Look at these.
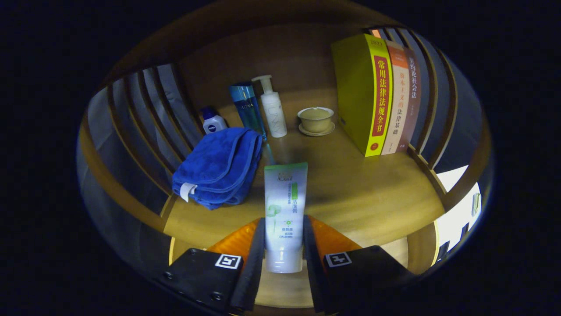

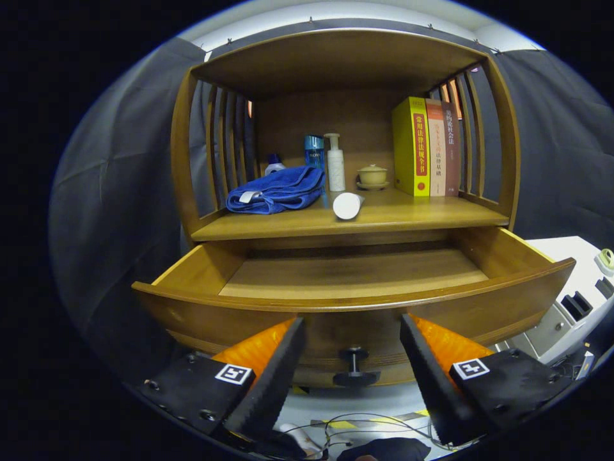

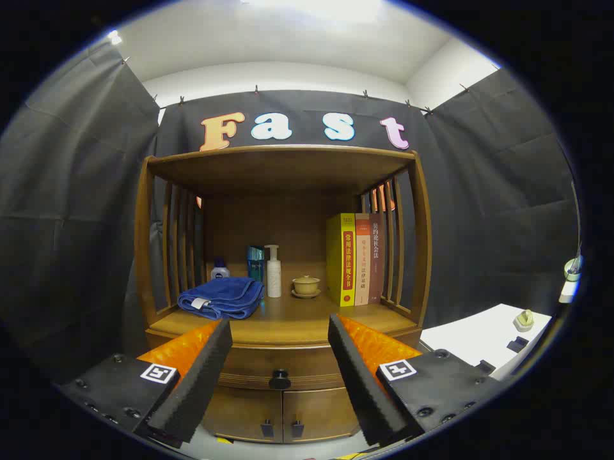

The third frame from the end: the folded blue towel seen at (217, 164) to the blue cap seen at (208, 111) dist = 234 millimeters
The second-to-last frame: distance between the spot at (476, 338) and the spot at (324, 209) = 327 millimeters
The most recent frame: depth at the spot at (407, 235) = 964 millimeters
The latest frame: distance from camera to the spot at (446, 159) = 1103 millimeters
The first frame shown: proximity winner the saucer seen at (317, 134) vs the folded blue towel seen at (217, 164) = the folded blue towel
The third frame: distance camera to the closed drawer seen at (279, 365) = 292 millimeters
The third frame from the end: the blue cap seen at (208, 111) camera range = 355 millimeters
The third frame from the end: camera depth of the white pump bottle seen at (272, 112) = 330 millimeters
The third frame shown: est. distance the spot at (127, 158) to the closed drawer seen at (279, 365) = 1260 millimeters
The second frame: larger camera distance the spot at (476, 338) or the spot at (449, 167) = the spot at (449, 167)
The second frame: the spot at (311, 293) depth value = 336 millimeters
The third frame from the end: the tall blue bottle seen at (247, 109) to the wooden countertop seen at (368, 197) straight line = 332 millimeters
